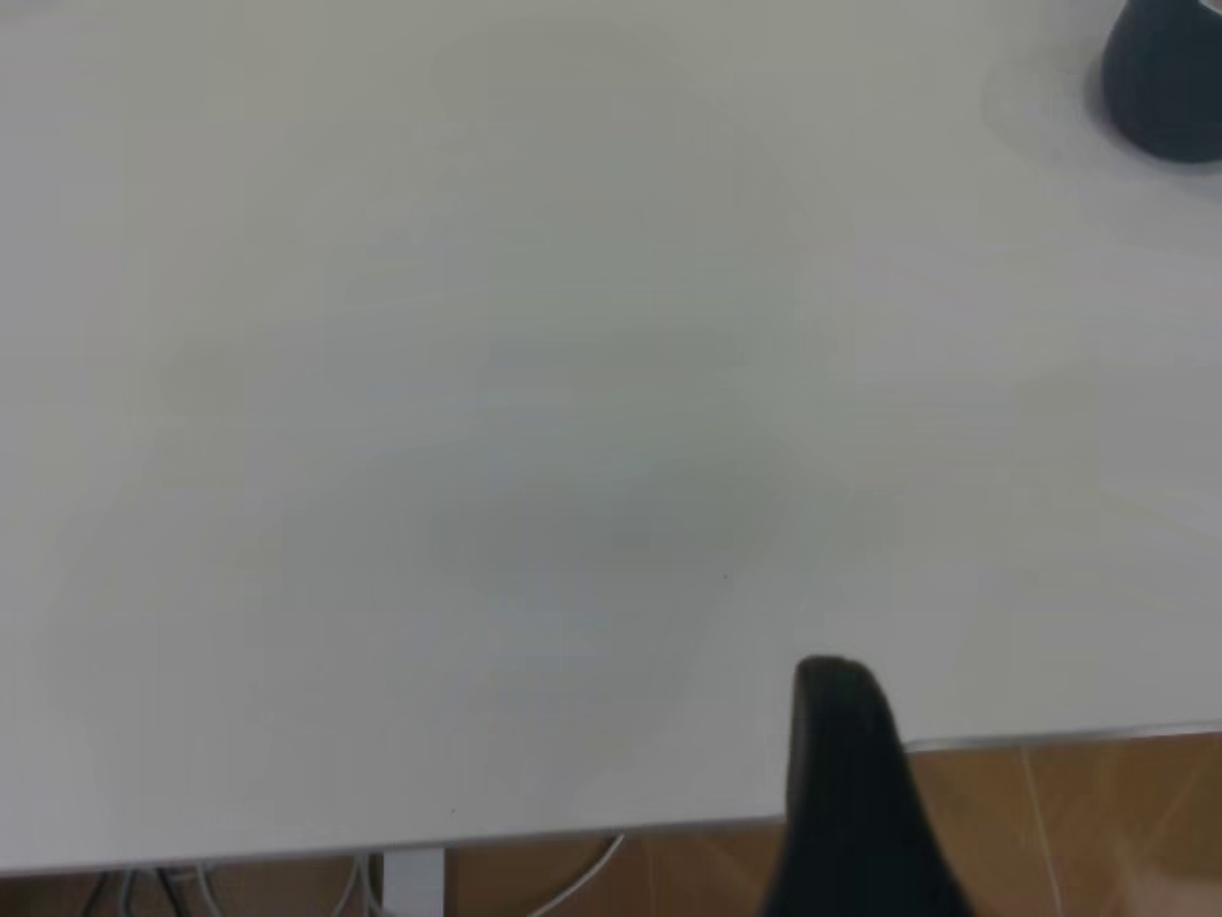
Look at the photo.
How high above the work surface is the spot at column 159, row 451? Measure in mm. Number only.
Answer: 0
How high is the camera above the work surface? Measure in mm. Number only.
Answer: 457
